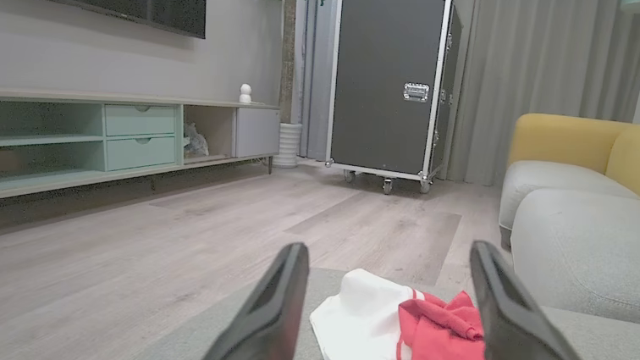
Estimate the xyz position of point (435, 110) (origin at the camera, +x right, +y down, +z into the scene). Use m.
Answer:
(0.733, -0.442, 2.600)

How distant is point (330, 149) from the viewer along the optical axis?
2.89 m

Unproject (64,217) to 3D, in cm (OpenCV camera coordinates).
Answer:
(-105.9, 16.2, 188.7)

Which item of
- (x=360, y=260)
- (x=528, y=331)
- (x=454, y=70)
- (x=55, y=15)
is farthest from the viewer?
(x=454, y=70)

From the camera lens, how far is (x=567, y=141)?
251.4 centimetres

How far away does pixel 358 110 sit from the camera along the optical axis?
2777 mm

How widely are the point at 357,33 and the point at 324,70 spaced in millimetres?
1246

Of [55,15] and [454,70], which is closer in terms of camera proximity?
[55,15]

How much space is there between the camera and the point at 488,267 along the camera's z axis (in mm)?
88

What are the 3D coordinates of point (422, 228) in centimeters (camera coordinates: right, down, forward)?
(52.0, 24.2, 203.8)

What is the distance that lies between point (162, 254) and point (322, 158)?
8.597 ft

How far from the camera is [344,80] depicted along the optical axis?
277.9 centimetres

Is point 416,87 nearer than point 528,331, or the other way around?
point 528,331

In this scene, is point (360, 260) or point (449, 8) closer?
point (360, 260)

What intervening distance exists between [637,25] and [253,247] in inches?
133.01

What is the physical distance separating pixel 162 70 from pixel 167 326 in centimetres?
187.9

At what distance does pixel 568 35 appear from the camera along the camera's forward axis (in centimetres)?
317.4

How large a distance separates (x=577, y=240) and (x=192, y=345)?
0.81 m

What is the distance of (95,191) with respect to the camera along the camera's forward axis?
2.34 meters

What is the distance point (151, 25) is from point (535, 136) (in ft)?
7.79

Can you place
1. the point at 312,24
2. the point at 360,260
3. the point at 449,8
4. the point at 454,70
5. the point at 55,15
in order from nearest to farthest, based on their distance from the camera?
1. the point at 360,260
2. the point at 55,15
3. the point at 449,8
4. the point at 454,70
5. the point at 312,24

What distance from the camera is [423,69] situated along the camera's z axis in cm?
258.6

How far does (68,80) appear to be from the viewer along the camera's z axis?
6.905 ft
